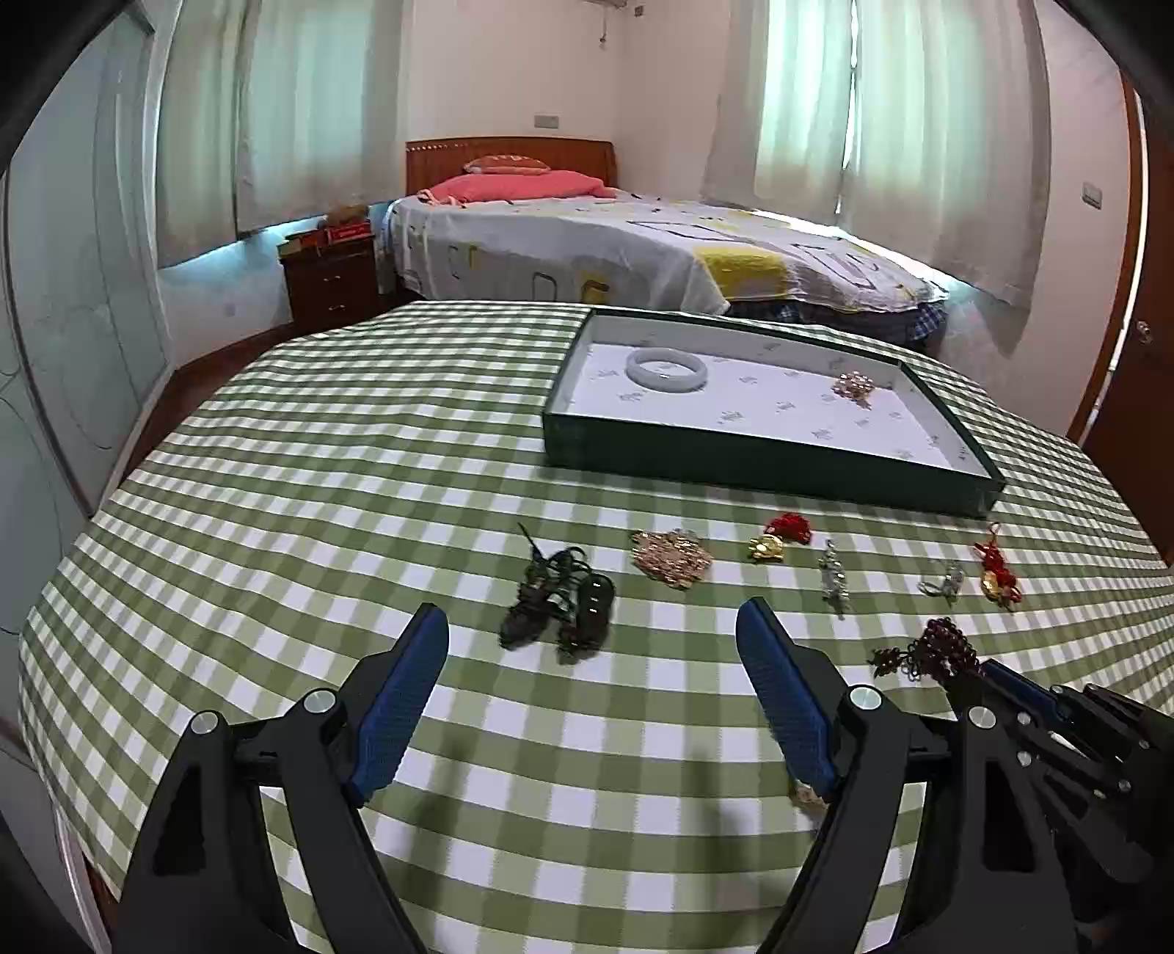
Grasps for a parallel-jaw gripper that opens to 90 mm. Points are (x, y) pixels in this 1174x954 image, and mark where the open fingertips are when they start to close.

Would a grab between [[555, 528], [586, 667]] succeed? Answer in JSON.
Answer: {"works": false, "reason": "slips"}

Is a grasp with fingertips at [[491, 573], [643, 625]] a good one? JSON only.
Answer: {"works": true}

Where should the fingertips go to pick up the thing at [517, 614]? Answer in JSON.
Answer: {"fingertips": [[499, 583], [638, 611]]}

